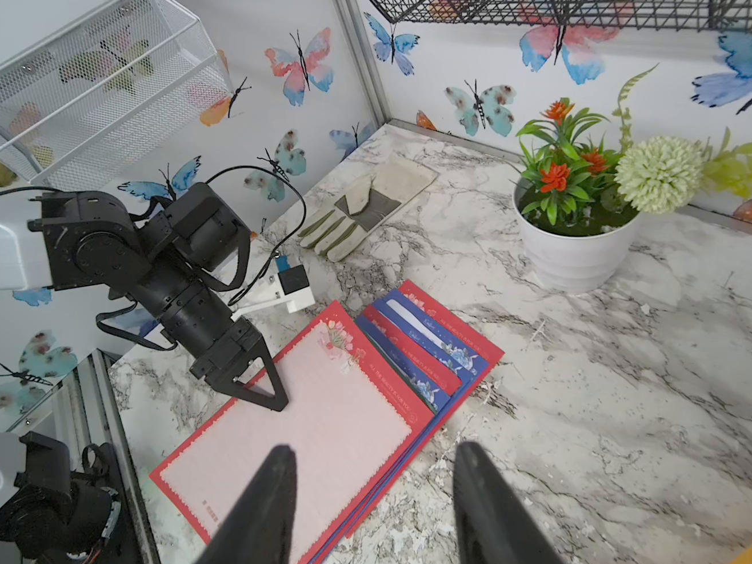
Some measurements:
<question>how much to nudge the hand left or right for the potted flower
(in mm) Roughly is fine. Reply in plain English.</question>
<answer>Estimate: 215 millimetres right.</answer>
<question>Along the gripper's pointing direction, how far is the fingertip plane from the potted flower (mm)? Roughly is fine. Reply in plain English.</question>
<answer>The potted flower is 298 millimetres ahead.</answer>
